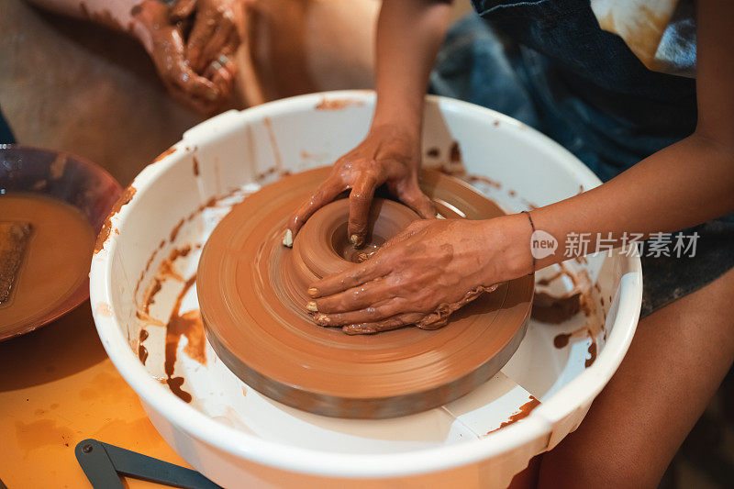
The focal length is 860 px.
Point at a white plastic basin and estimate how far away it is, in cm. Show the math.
Position in the image: (315, 439)
Edge pixels: (94, 270), (627, 348)
Span in the image = √((627 - 94)² + (348 - 270)²) = 539 px
Physical span ≈ 48.0 cm
Distance from the camera = focal length · physical span / span in the image = 860 · 48.0 / 539 = 76.6 cm
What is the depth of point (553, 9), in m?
0.792
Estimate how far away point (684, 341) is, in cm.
78.0
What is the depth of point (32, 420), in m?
0.732
